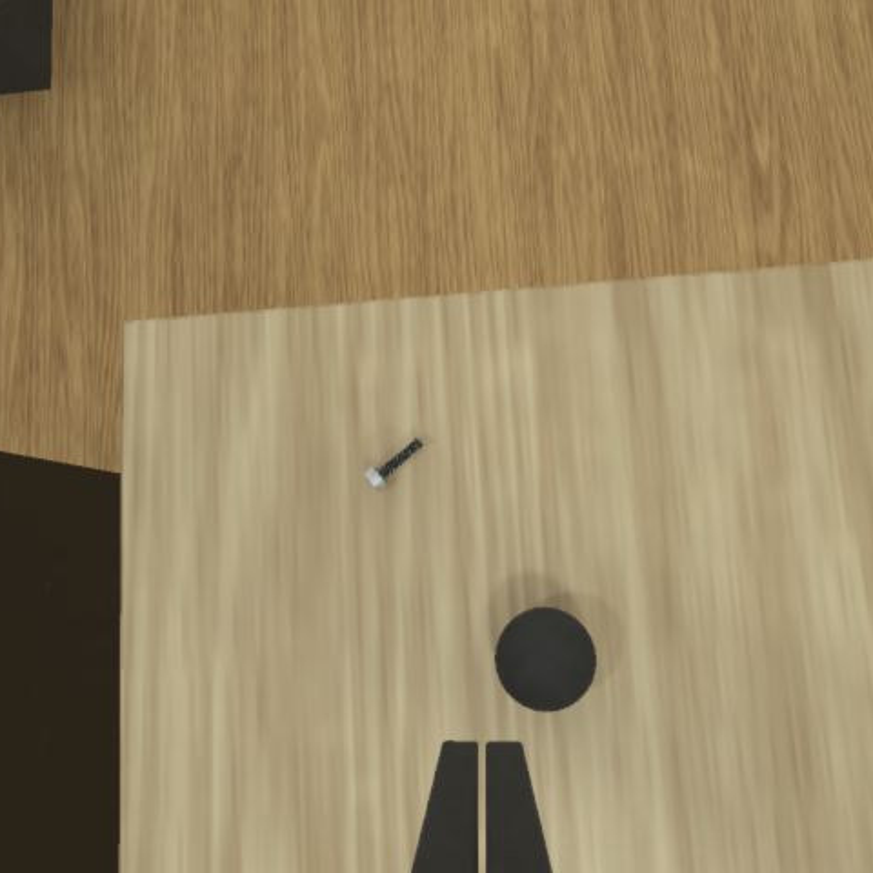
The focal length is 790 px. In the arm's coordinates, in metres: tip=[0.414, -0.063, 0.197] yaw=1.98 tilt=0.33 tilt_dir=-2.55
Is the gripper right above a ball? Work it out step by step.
Ball: at (546, 659)
Where the gripper would land: (516, 627)
Gap right in the image ≈ 0.011 m
Gap up in the image ≈ -0.010 m
Image right, in the arm's axes = (cos(yaw), sin(yaw)) = (cos(1.98), sin(1.98)) = (-0.398, 0.917)
Image up, in the arm's axes = (-sin(yaw), cos(yaw)) = (-0.917, -0.398)
Move = gap right · image right + gap up · image up = 0.011 · (-0.398, 0.917) + (-0.010) · (-0.917, -0.398) = (0.005, 0.014) m
Goal = tip + move = (0.414, -0.063) + (0.005, 0.014) = (0.419, -0.049) m
Length of the move = √(0.005² + 0.014²) = 0.015 m
Lined up (within 0.02 m)? 0.015 < 0.02, so yes
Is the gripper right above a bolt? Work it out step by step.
Bolt: at (390, 466)
Where the gripper would land: (516, 627)
Gap right in the image ≈ -0.055 m
Gap up in the image ≈ 0.065 m
Image right, in the arm's axes = (cos(yaw), sin(yaw)) = (cos(1.98), sin(1.98)) = (-0.398, 0.917)
Image up, in the arm's axes = (-sin(yaw), cos(yaw)) = (-0.917, -0.398)
Move = gap right · image right + gap up · image up = -0.055 · (-0.398, 0.917) + 0.065 · (-0.917, -0.398) = (-0.038, -0.076) m
Goal = tip + move = (0.414, -0.063) + (-0.038, -0.076) = (0.376, -0.139) m
Length of the move = √((-0.038)² + (-0.076)²) = 0.085 m
Lined up (within 0.02 m)? 0.085 ≥ 0.02, so no
